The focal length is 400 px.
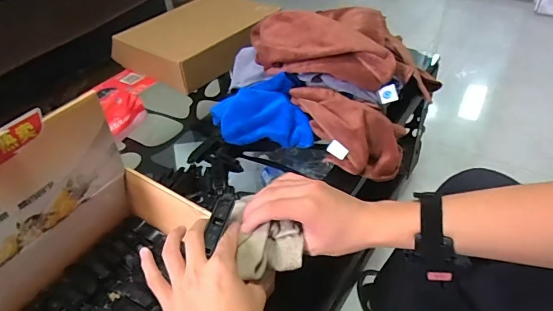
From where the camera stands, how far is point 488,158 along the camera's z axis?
146.3 centimetres

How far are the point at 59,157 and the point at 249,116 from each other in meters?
0.343

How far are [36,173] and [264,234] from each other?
268 mm

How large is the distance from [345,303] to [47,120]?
0.793 m

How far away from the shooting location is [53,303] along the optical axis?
519mm

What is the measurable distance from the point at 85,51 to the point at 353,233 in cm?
152.1

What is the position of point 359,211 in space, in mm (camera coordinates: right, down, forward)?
(87, 59, 416)

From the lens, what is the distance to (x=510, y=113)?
5.685 feet

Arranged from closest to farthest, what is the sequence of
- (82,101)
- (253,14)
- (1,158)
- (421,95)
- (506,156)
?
(1,158) < (82,101) < (421,95) < (253,14) < (506,156)

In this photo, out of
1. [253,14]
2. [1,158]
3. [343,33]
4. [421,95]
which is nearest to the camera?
[1,158]

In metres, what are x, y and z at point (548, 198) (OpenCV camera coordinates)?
(0.248, 0.039, 0.361)

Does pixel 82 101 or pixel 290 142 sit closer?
pixel 82 101

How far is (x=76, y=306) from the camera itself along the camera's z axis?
1.703ft

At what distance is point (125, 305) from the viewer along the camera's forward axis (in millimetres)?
515

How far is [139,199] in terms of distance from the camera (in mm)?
585

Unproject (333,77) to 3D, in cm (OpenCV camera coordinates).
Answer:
(10.5, -14.3, 72.9)

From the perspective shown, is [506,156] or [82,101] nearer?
[82,101]

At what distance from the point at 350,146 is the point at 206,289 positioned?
393 millimetres

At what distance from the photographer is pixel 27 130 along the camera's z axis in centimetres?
42.2

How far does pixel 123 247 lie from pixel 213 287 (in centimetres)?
28.3

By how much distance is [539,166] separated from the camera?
4.745 feet

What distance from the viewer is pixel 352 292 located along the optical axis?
0.986 meters

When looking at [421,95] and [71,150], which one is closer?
[71,150]
